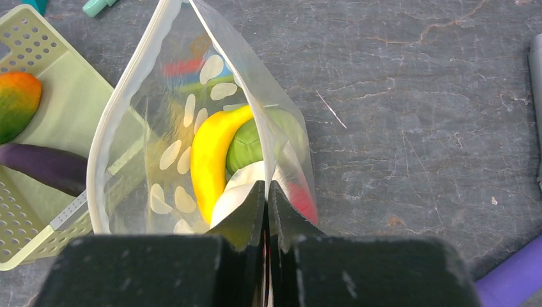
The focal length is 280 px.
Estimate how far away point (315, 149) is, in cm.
37.3
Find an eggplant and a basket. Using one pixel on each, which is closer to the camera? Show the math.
Eggplant: pixel (55, 166), depth ≈ 34.8 cm
Basket: pixel (76, 92), depth ≈ 42.5 cm
Compare the depths: 34.8 < 42.5
Closer to the camera: eggplant
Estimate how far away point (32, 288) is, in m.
0.352
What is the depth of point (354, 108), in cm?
38.5
